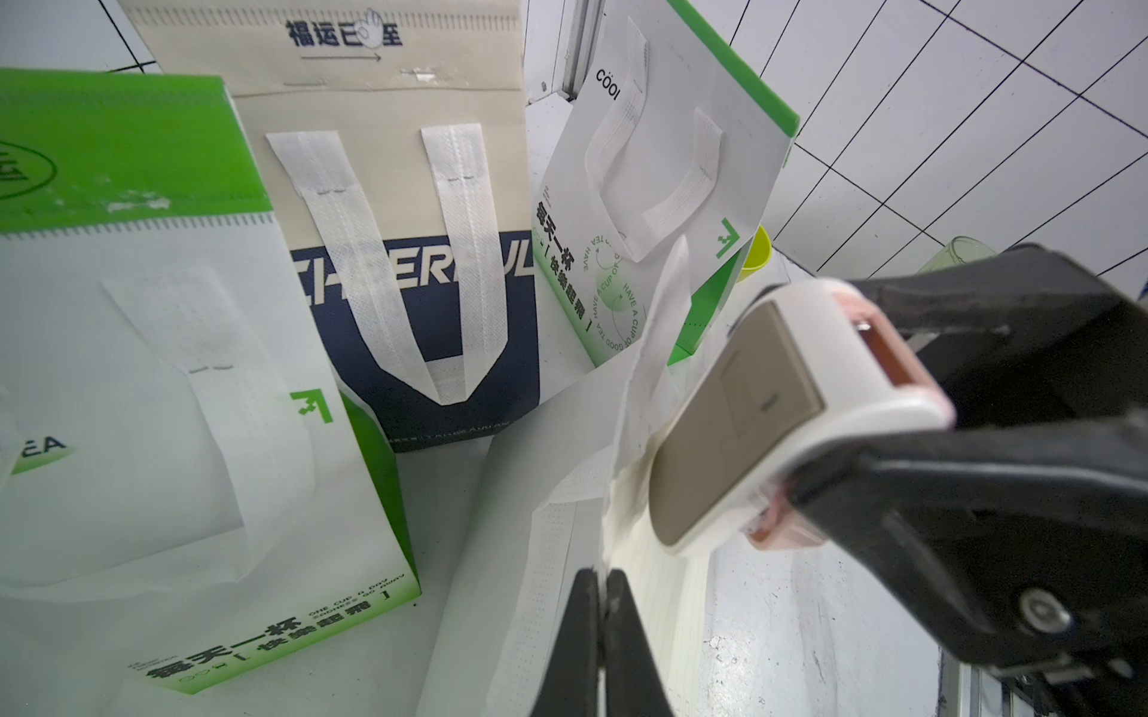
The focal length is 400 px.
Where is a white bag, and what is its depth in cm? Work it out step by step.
Location: (671, 147)
Edge pixels: (593, 361), (715, 32)
Span in pixels = √((715 - 593)² + (361 - 32)²) = 351 px
Physical span ≈ 24.9 cm
Depth = focal length · physical span / span in pixels = 400 · 24.9 / 351 = 28.4 cm
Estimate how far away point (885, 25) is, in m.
0.442
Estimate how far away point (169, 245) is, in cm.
11.1
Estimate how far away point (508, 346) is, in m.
0.247
